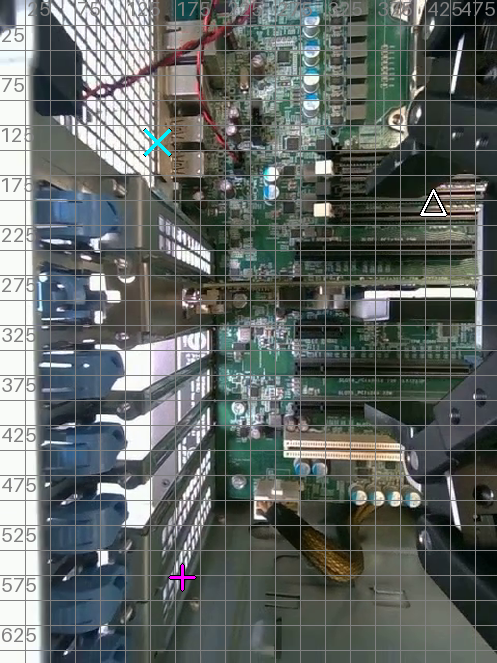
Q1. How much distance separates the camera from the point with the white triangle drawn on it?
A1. 20.7 centimeters

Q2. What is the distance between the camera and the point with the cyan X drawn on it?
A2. 18.6 centimeters

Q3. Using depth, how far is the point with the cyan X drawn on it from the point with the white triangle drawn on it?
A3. 13.9 centimeters

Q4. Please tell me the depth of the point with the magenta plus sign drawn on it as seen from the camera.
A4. 15.4 centimeters

